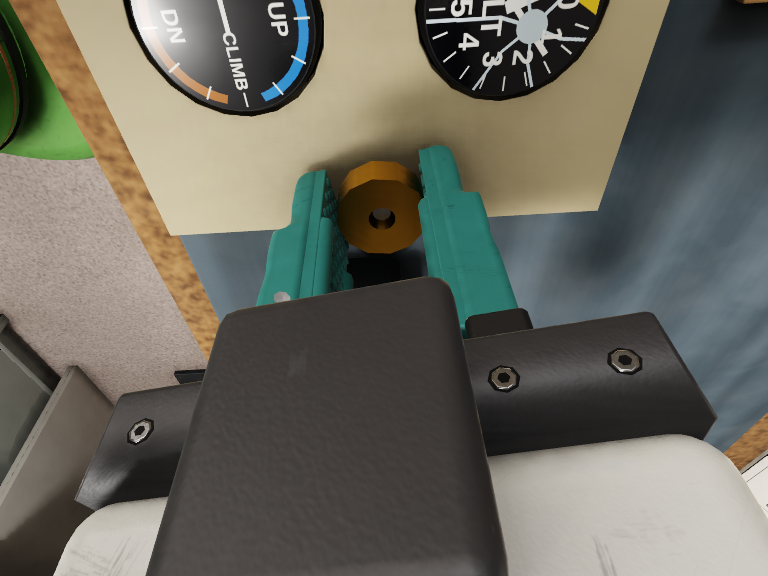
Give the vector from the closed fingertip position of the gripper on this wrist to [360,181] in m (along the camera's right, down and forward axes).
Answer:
(-0.006, 0.000, -0.017)

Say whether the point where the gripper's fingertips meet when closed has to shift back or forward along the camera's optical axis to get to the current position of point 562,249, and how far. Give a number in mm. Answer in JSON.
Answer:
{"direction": "forward", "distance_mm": 76}

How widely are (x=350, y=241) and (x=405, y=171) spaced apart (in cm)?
2.9

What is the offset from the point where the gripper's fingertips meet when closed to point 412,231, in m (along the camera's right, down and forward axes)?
(0.011, 0.014, -0.005)

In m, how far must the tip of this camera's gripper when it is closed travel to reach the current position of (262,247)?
0.092

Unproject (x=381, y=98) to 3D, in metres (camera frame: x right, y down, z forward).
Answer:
(-0.001, -0.057, 0.135)

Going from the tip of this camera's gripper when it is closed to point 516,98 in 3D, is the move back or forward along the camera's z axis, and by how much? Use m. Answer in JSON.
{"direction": "back", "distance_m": 0.019}

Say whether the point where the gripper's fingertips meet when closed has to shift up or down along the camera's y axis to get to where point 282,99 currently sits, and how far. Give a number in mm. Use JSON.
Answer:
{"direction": "up", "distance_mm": 23}

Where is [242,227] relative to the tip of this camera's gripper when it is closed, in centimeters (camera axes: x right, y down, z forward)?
(-5.1, 1.0, 1.2)

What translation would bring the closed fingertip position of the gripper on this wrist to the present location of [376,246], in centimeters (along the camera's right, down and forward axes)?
(-0.1, 1.8, -0.1)

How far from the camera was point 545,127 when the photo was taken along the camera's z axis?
0.468 ft

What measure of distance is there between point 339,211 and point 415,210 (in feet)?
0.080

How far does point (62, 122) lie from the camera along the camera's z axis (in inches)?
29.52

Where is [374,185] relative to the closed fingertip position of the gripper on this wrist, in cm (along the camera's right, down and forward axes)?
(-0.2, 0.1, -1.8)

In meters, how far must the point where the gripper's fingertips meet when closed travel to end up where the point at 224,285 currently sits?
0.125

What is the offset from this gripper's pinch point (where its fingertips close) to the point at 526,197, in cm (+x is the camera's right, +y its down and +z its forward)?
(5.3, 0.0, 0.6)

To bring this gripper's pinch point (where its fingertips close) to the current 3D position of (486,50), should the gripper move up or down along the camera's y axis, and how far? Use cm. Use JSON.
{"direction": "up", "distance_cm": 3.4}

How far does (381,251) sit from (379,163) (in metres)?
0.030

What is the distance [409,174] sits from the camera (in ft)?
0.470

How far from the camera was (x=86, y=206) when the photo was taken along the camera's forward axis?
1.169 meters
